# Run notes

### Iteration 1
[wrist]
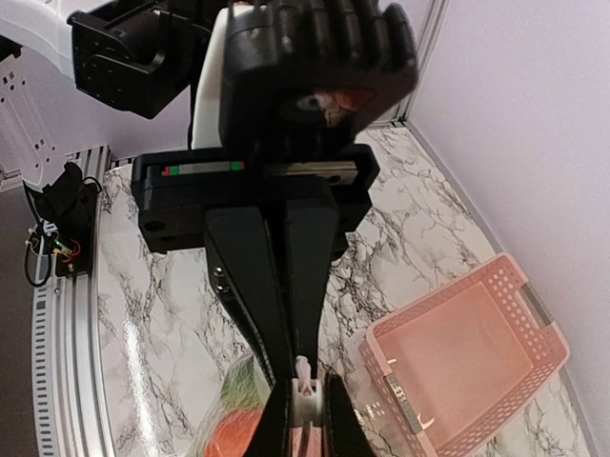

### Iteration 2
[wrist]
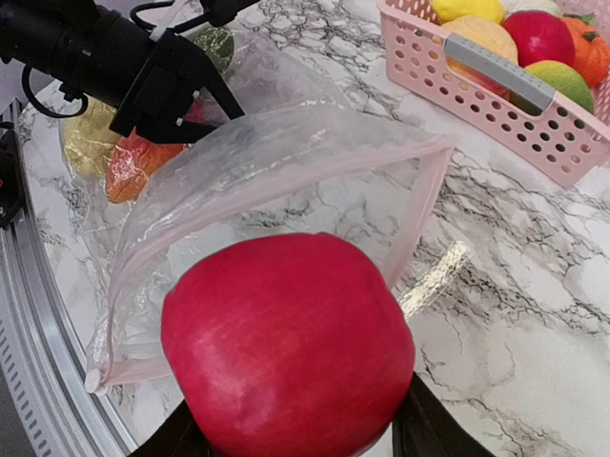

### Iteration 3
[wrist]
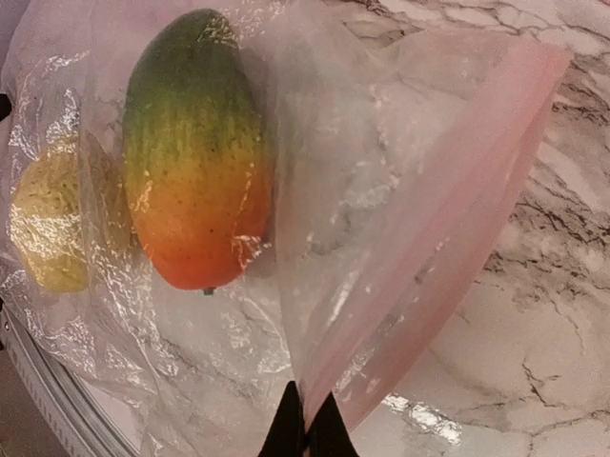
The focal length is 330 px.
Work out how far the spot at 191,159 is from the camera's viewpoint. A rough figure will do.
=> 4 inches
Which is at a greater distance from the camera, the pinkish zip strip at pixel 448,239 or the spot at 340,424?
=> the pinkish zip strip at pixel 448,239
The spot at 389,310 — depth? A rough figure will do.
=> 5 inches
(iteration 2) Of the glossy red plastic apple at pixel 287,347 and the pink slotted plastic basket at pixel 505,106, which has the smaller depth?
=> the glossy red plastic apple
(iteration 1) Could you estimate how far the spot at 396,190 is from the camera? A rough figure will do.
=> 25 inches
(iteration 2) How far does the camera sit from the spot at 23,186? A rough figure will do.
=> 13 inches
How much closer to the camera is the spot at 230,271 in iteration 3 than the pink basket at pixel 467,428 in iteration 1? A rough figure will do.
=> 10 inches
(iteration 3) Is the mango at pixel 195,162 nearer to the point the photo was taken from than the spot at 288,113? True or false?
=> true
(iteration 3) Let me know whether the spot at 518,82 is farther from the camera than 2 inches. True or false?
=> true
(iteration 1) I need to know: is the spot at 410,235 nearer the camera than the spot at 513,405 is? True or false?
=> false
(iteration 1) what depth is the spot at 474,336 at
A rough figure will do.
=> 18 inches
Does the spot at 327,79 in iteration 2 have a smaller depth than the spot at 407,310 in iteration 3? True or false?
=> false
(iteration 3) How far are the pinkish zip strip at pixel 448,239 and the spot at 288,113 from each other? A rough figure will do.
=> 3 inches
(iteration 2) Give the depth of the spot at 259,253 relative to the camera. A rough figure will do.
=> 3 inches
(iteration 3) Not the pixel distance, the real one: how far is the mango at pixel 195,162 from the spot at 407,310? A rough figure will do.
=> 4 inches
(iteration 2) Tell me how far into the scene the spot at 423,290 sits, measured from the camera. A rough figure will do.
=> 8 inches
